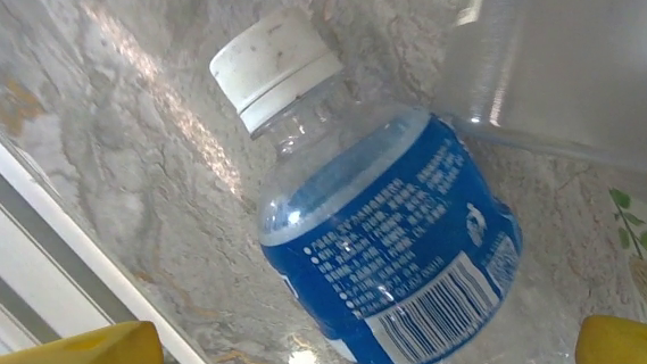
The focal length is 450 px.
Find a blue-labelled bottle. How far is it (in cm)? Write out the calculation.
Pixel: (384, 231)
Edges: (242, 33), (467, 342)
Size in the image = √((467 - 242)² + (342 - 33)²) = 382 px
Real size ≈ 8.9 cm
Distance = focal length · real size / size in the image = 450 · 8.9 / 382 = 10.5 cm
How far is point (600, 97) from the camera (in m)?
0.10
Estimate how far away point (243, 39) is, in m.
0.10
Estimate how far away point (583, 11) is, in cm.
9.7
